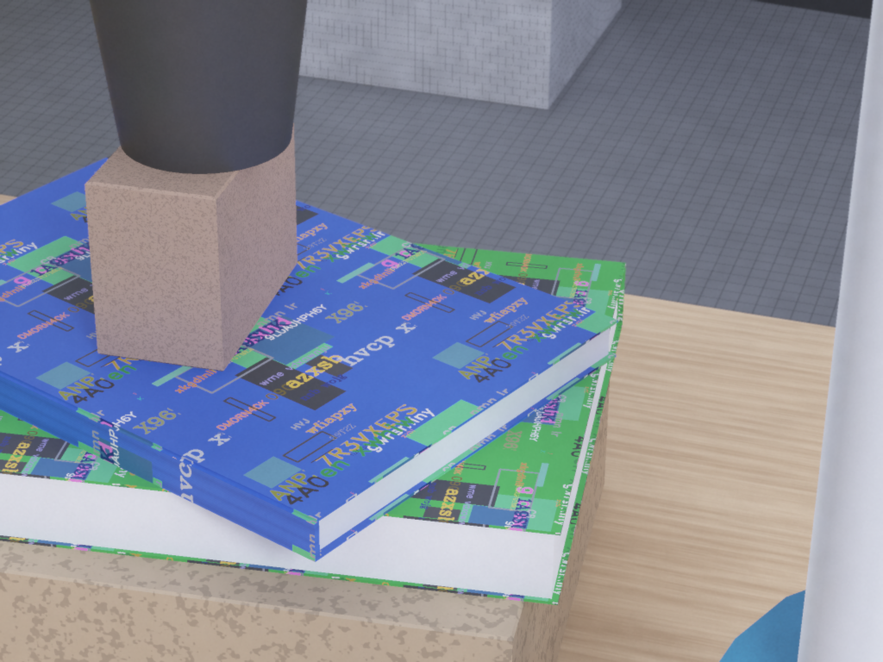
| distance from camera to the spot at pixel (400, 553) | 645 mm |
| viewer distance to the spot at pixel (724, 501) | 833 mm |
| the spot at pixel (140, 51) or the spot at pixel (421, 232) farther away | The spot at pixel (421, 232) |
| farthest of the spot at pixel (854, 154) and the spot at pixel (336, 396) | The spot at pixel (854, 154) |
